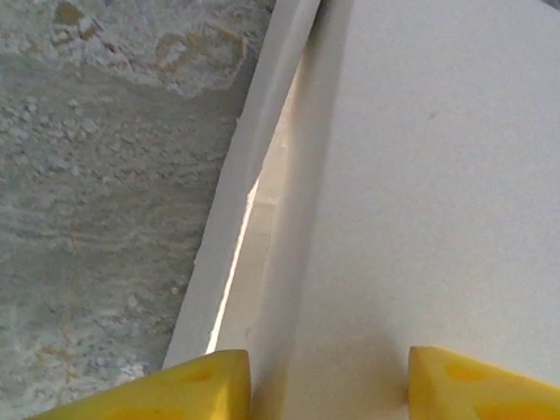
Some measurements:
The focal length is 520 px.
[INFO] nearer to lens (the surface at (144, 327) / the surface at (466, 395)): the surface at (466, 395)
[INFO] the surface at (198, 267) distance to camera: 5.5 inches
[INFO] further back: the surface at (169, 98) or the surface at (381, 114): the surface at (169, 98)
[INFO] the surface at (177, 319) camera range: 5.8 inches
